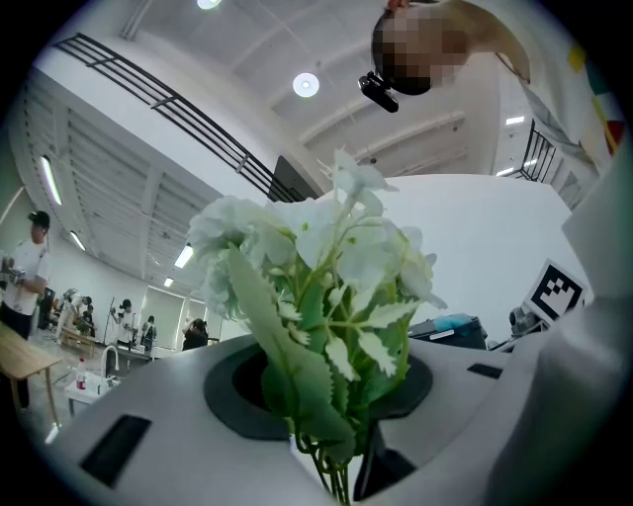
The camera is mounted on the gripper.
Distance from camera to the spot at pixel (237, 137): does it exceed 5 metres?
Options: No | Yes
No
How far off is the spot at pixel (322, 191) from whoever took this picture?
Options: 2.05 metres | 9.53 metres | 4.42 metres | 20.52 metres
4.42 metres
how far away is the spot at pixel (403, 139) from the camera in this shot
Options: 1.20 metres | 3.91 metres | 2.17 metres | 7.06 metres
3.91 metres
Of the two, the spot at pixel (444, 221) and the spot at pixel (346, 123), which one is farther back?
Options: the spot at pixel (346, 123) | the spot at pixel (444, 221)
the spot at pixel (346, 123)
